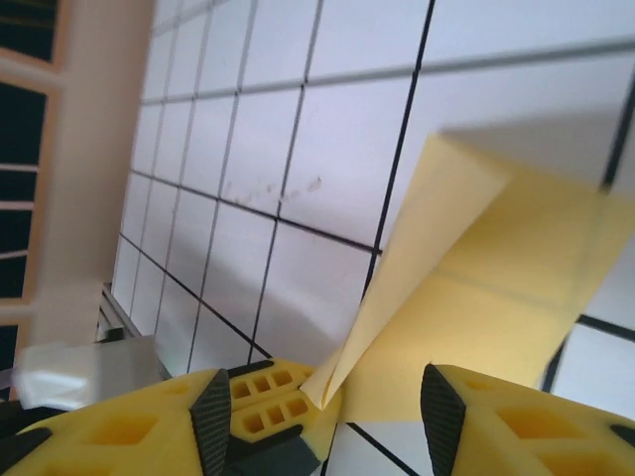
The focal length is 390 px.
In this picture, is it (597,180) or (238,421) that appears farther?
(238,421)

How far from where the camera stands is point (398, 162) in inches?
8.47

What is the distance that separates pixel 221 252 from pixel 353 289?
16.8cm

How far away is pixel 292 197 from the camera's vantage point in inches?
11.19

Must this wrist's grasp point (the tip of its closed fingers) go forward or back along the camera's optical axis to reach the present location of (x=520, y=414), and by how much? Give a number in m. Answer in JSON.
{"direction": "back", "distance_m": 0.023}

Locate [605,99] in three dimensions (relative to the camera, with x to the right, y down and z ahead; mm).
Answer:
(107, -53, 144)

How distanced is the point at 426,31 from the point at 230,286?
242 mm

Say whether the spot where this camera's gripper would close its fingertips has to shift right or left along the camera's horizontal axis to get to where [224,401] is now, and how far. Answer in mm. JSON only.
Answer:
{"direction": "left", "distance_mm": 24}

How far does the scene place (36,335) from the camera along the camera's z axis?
0.618m

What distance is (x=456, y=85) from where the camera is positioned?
0.627 ft

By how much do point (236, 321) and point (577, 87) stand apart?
0.909 feet

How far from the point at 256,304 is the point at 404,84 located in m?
0.191

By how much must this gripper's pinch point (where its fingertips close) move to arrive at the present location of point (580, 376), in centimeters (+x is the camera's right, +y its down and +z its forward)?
(9.5, 1.5, 5.0)

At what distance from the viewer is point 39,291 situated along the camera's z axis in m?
0.604

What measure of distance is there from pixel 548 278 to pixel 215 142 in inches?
12.64

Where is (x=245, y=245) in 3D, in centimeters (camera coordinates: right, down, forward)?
(-6.0, 0.3, 32.8)

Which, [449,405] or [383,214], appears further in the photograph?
[383,214]

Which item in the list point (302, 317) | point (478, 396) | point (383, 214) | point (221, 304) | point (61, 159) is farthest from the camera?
point (61, 159)

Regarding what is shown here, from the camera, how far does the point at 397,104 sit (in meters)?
0.218

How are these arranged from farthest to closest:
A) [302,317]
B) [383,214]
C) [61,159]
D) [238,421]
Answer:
1. [61,159]
2. [302,317]
3. [383,214]
4. [238,421]

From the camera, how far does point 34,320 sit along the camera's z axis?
0.611 metres

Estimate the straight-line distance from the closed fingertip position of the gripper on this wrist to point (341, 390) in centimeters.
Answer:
14.7

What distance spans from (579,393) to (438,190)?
102 mm

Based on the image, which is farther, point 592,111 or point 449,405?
point 592,111

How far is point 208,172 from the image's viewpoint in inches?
15.44

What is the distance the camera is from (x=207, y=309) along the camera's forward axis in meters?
0.370

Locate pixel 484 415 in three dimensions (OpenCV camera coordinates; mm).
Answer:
(28, 29, 66)
